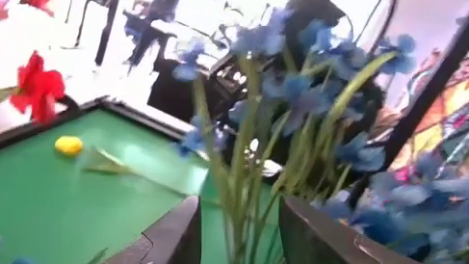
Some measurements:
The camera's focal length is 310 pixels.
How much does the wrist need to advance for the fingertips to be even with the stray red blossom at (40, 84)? 9.8 centimeters
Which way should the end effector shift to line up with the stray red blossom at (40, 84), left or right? Left
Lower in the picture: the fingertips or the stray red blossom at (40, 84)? The fingertips
